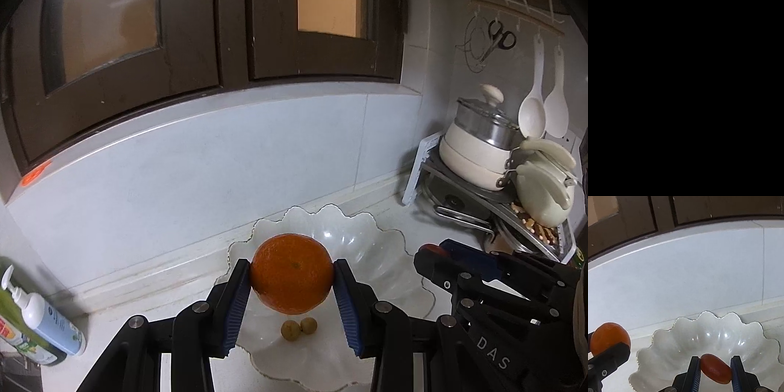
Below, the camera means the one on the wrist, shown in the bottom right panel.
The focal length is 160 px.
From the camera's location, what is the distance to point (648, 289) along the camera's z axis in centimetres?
34.5

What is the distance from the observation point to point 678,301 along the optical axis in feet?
1.20

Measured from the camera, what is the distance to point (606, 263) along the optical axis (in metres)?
0.31

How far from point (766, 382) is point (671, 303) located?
0.855 feet

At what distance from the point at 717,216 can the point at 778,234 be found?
0.14 metres

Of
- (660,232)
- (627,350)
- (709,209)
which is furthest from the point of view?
(660,232)

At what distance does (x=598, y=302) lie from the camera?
0.35 metres

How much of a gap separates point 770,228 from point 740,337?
24.7cm

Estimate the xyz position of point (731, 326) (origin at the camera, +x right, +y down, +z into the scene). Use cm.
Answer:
(10.1, 7.1, 33.7)

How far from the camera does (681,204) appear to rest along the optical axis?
318 millimetres

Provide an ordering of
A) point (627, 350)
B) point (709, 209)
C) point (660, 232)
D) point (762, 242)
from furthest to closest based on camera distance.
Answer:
point (660, 232) > point (709, 209) > point (762, 242) > point (627, 350)

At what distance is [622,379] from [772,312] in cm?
43.0

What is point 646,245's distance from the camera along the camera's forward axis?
308 mm

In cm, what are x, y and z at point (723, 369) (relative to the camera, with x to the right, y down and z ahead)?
(2.6, 5.5, 10.4)

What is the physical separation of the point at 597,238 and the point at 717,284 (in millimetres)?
324

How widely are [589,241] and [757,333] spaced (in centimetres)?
45.9

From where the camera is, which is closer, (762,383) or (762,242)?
(762,383)

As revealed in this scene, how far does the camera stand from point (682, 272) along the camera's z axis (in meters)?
0.33

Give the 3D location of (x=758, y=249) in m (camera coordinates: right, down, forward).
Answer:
(0.148, -0.100, 0.306)

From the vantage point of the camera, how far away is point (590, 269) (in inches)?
12.28

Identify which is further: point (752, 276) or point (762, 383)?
point (752, 276)

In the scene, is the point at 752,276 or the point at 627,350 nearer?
the point at 627,350

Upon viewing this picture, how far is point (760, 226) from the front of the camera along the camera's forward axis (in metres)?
0.29
